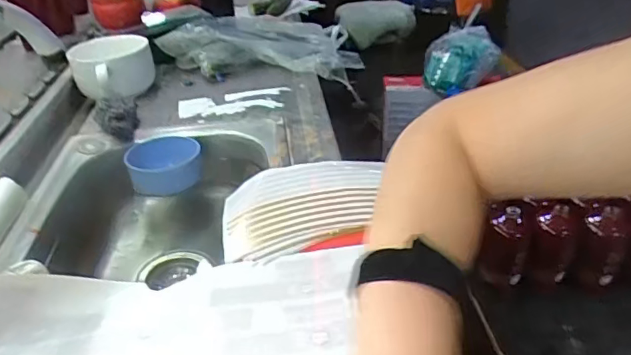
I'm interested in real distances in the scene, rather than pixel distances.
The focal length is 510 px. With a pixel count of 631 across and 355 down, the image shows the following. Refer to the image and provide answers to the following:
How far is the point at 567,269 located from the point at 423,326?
87.2 centimetres

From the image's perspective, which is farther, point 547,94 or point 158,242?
point 158,242

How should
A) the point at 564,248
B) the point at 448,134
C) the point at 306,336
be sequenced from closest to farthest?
the point at 448,134 < the point at 306,336 < the point at 564,248

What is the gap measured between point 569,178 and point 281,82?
76.4 centimetres

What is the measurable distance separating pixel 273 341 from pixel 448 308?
0.216 meters

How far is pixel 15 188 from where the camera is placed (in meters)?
0.660

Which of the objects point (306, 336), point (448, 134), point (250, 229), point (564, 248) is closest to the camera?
point (448, 134)

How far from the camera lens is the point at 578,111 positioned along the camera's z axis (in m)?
0.270

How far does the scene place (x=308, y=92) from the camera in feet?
3.130

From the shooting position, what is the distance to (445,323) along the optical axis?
0.260 m

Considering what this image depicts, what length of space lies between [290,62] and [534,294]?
26.50 inches

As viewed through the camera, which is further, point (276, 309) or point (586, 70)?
point (276, 309)

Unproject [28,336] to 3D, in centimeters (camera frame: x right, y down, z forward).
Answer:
(-26.2, 14.5, 47.1)

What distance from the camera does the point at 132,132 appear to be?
2.710ft

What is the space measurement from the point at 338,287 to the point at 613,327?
2.386 feet

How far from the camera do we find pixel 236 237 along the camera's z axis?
574 mm

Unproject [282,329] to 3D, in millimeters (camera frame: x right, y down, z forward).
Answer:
(-30, 134, 456)

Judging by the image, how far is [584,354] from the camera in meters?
0.922

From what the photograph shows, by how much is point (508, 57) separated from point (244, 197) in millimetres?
1966

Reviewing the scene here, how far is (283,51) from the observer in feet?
3.422

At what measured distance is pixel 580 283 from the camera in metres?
1.013

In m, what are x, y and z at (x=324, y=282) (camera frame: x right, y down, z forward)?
(0.009, 0.103, 0.507)

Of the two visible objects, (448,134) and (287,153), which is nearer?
(448,134)
